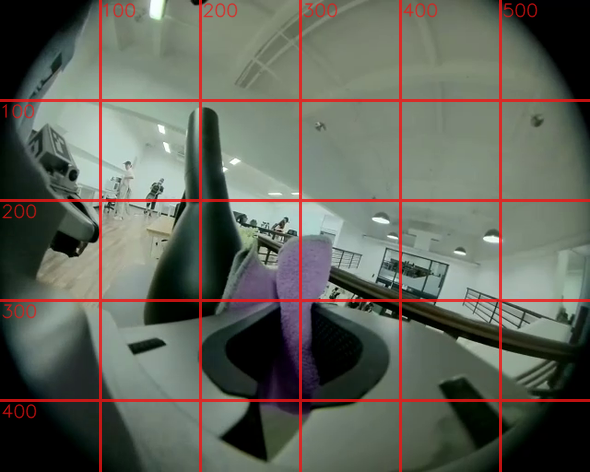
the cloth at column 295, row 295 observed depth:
0.1 metres
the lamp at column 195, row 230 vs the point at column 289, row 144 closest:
the lamp at column 195, row 230
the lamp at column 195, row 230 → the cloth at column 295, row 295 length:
0.1 metres
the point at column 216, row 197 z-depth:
0.1 metres
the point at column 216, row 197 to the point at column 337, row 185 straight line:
4.0 metres
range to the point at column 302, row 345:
0.1 metres
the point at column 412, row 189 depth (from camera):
3.0 metres
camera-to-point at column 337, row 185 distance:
3.8 metres
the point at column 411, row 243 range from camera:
4.6 metres
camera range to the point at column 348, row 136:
2.4 metres
